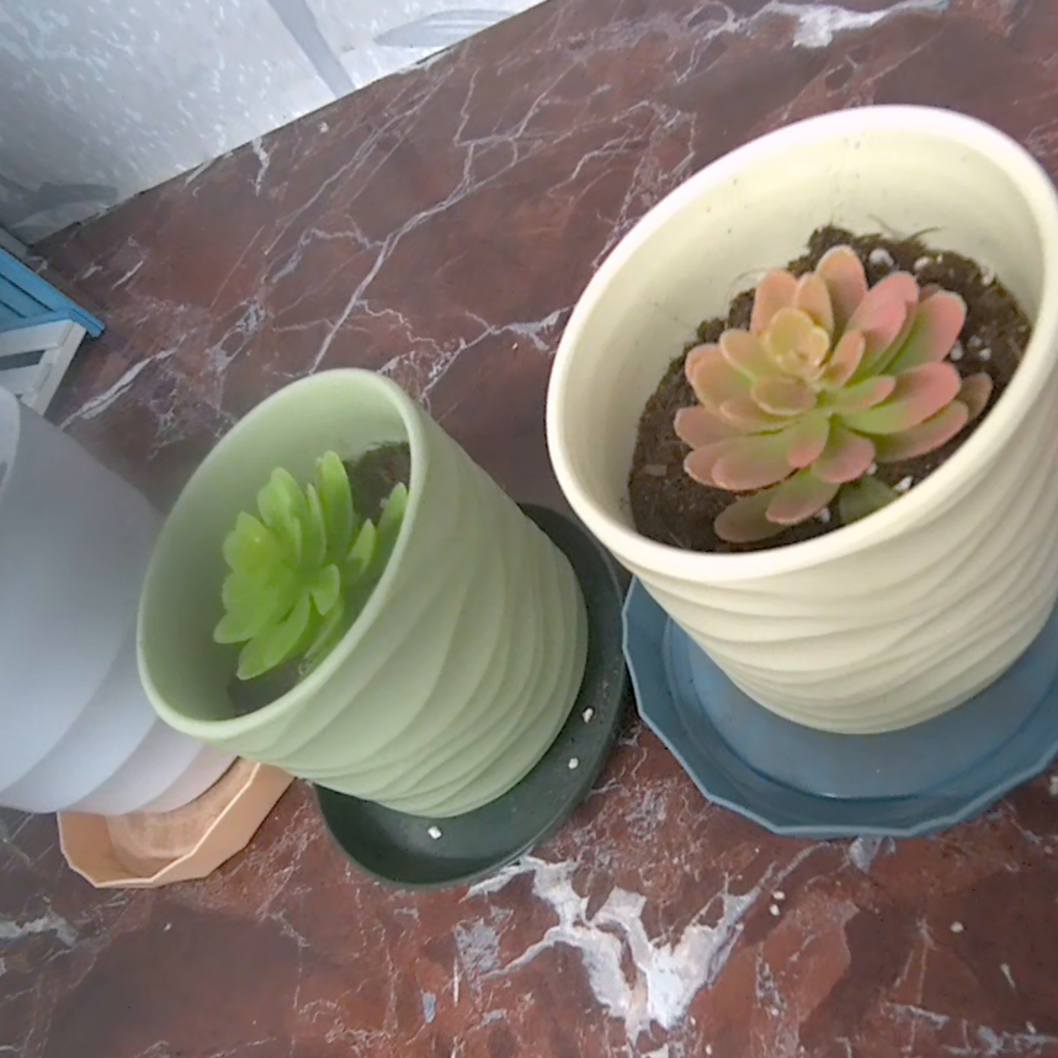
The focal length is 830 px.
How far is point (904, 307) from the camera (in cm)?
16.2
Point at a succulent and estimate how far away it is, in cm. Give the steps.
Pixel: (834, 392)
Opposite edges: (686, 443), (955, 342)
Size in the image = sqrt((955 - 686)^2 + (443 - 342)^2) = 287 px
True size ≈ 5.9 cm
Distance from the camera = focal length * true size / size in the image = 830 * 5.9 / 287 = 17.1 cm
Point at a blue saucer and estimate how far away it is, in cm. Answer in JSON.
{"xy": [809, 782], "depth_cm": 22.6}
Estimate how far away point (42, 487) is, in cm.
25.2
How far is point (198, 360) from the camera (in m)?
0.479
